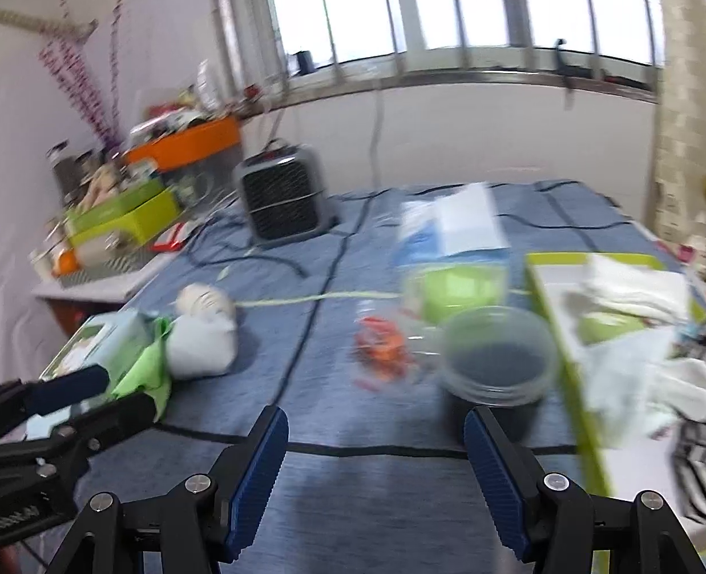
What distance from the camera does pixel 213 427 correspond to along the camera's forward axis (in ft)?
0.744

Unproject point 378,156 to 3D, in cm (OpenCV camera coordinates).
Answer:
(5.4, -29.4, 75.2)

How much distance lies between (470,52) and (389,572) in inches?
32.11

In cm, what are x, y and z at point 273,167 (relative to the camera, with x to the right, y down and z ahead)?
(-10.4, -15.6, 43.1)

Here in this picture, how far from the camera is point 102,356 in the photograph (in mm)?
254

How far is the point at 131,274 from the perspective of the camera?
57.0 cm

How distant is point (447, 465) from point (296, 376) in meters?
0.133

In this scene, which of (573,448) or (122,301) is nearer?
(573,448)

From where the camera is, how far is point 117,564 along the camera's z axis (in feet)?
0.136

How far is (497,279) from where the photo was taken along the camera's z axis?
241mm

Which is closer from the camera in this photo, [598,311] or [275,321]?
[598,311]

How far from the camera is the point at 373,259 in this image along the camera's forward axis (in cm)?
39.3

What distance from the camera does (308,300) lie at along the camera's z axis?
1.143 ft

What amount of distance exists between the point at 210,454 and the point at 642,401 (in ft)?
0.854

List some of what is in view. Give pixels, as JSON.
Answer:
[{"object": "lime-rimmed shallow tray", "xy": [553, 306]}]

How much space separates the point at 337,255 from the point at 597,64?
0.655 metres

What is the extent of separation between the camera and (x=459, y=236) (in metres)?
0.264

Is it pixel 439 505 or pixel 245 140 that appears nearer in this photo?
pixel 439 505
